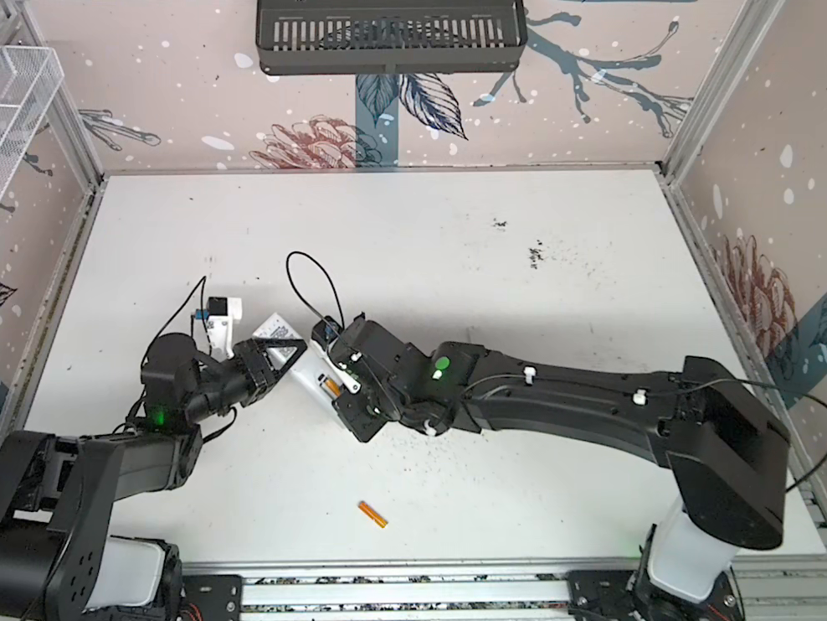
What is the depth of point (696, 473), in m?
0.439
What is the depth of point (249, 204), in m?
1.221
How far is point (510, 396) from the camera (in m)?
0.549
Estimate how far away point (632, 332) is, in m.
0.999
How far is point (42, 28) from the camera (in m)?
1.056
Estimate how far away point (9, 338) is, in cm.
101.7
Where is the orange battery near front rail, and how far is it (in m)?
(362, 505), 0.828 m
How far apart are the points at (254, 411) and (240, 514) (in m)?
0.142
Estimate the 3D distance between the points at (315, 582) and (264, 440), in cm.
19.9
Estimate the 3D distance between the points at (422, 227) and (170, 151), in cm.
54.7
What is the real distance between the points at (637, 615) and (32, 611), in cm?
66.6
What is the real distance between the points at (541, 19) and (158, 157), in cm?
79.4
